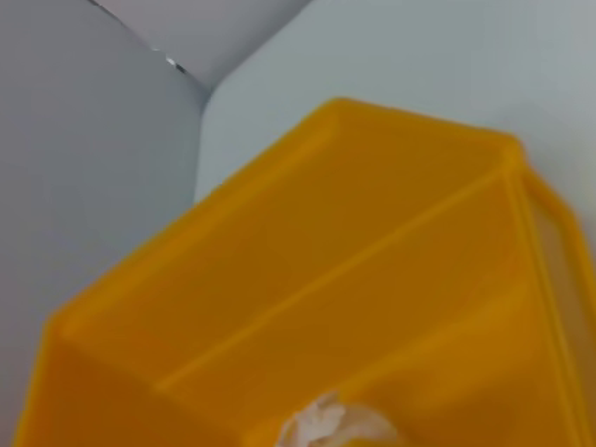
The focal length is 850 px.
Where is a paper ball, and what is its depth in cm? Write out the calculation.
Pixel: (329, 432)
Opposite edges: (277, 441), (377, 412)
Size in the image = √((377 - 277)² + (441 - 412)²) = 104 px
True size ≈ 4.0 cm
Depth = focal length × true size / size in the image = 850 × 4.0 / 104 = 32.7 cm
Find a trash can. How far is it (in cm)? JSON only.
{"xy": [315, 236], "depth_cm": 34.1}
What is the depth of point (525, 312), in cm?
34.5
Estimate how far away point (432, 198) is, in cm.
32.6
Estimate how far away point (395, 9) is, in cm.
57.0
